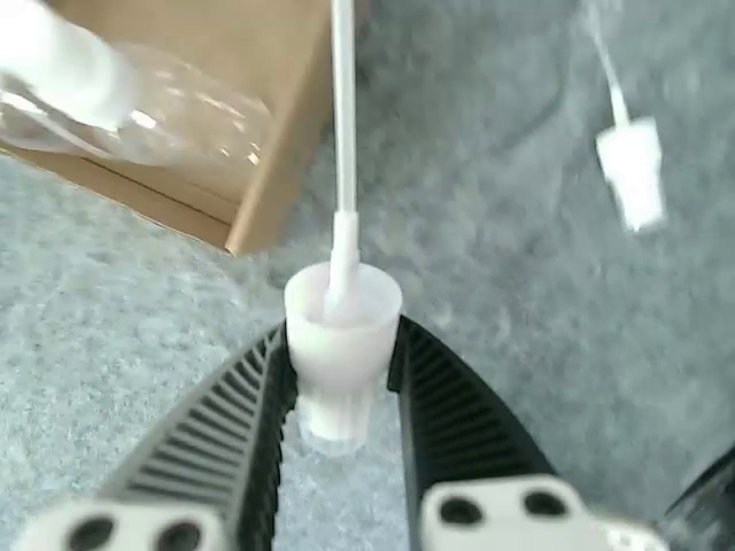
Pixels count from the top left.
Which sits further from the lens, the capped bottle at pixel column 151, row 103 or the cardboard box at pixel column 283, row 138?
The capped bottle.
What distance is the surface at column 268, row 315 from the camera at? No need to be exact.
28cm.
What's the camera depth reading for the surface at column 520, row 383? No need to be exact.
25cm.
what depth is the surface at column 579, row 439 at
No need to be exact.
25cm.
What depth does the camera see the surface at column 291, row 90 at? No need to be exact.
21cm.
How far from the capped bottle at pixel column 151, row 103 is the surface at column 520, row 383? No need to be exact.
24cm.
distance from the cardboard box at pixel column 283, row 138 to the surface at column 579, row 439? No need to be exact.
20cm.
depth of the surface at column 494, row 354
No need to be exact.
25cm.
